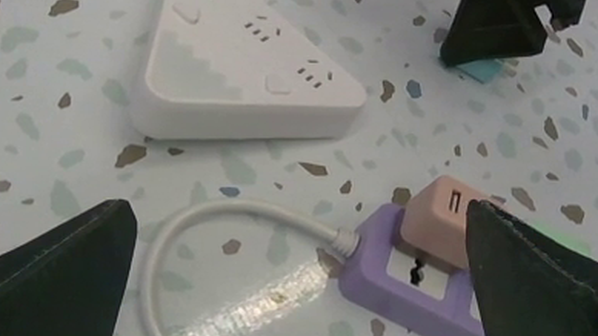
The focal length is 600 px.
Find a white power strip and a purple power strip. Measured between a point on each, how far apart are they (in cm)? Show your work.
White power strip: at (226, 72), depth ≈ 32.0 cm
Purple power strip: at (446, 321), depth ≈ 30.4 cm
Offset in the image plane ≈ 17.1 cm
Depth offset = 32.0 − 30.4 = 1.6 cm
Distance = √(offset in the image plane² + depth offset²) = √(17.1² + 1.6²) = 17.2 cm
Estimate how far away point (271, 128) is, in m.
0.34
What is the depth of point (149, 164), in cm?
32.3
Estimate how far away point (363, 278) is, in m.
0.30
